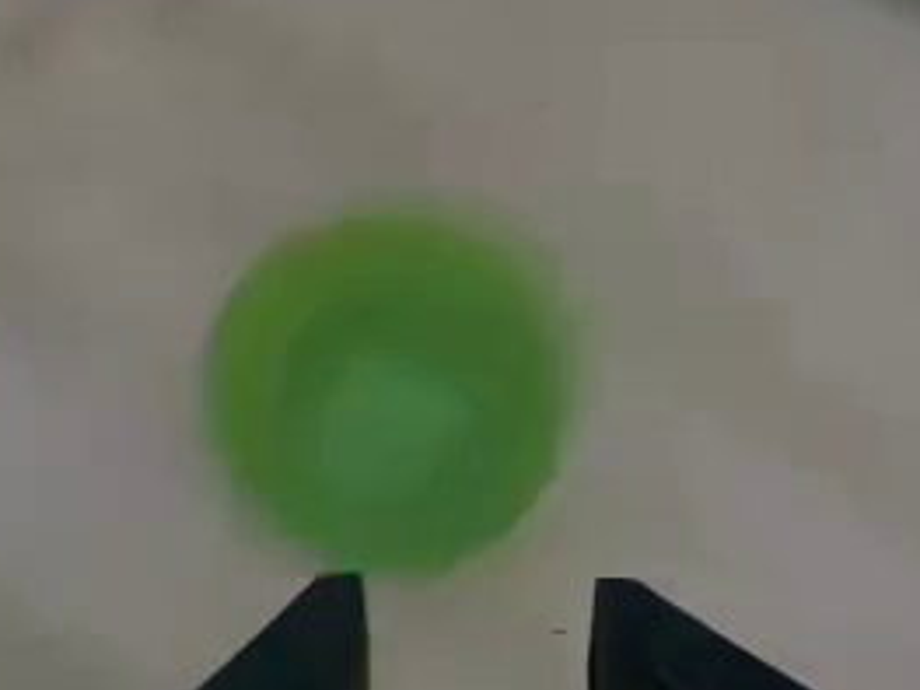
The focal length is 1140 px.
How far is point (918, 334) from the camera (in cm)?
38.8
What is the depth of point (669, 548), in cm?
39.3
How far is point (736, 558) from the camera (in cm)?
39.0
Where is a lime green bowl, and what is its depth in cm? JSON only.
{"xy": [386, 387], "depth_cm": 41.0}
